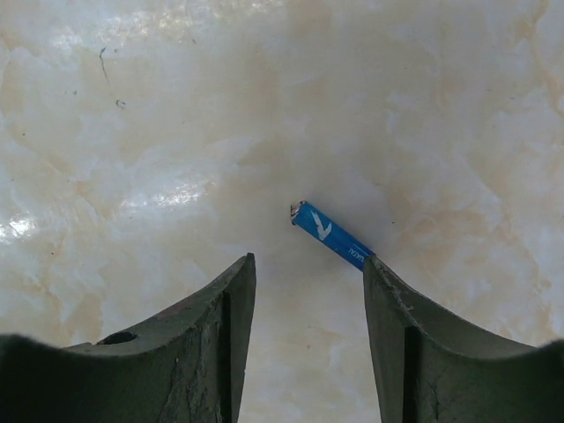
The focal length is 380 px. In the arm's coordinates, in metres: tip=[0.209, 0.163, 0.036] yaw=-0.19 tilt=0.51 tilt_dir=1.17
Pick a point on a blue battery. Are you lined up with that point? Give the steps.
Blue battery: at (307, 216)
Going straight down, the gripper lands at: (303, 240)
Gap right in the image ≈ 0.000 m
Gap up in the image ≈ 0.013 m
Image right, in the arm's axes = (cos(yaw), sin(yaw)) = (cos(-0.19), sin(-0.19)) = (0.982, -0.189)
Image up, in the arm's axes = (-sin(yaw), cos(yaw)) = (0.189, 0.982)
Move = gap right × image right + gap up × image up = 0.000 × (0.982, -0.189) + 0.013 × (0.189, 0.982) = (0.002, 0.013) m
Target = tip + move = (0.209, 0.163) + (0.002, 0.013) = (0.211, 0.176) m
Distance to move = √(0.002² + 0.013²) = 0.013 m
Lined up (within 0.02 m)? 0.013 < 0.02, so yes
